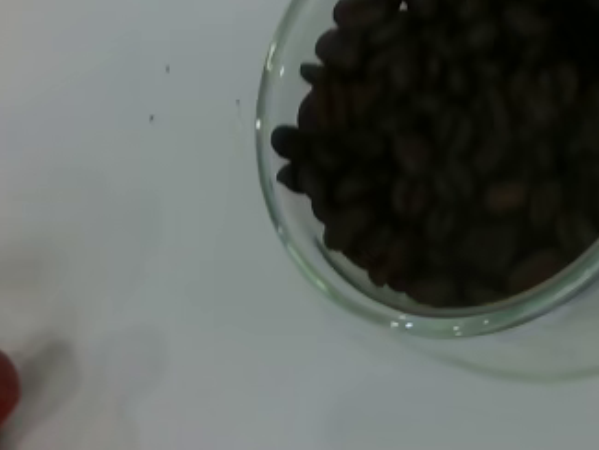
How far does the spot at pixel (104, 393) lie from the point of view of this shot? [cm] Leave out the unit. 34.5
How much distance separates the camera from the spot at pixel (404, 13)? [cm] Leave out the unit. 22.5
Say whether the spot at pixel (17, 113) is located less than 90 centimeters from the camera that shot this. Yes
